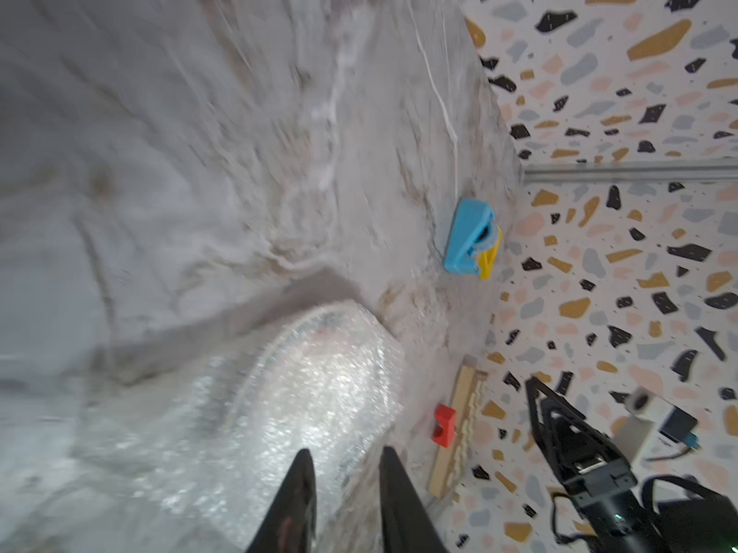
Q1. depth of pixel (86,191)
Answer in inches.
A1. about 4.9in

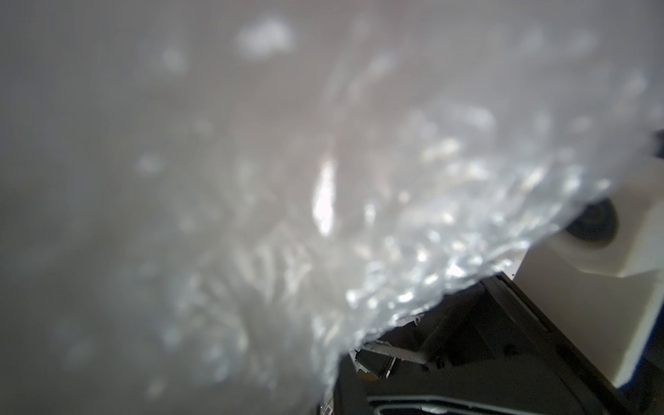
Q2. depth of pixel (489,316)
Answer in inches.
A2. about 4.9in

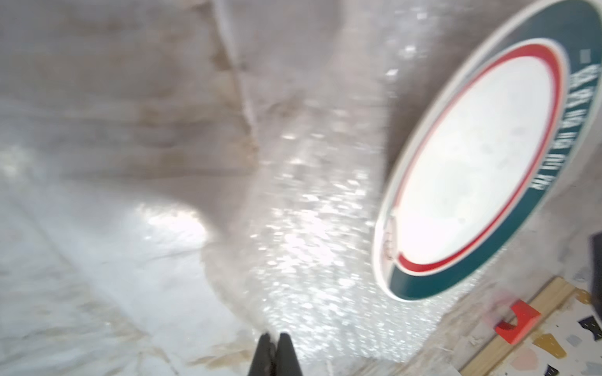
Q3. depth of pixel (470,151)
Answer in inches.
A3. about 6.3in

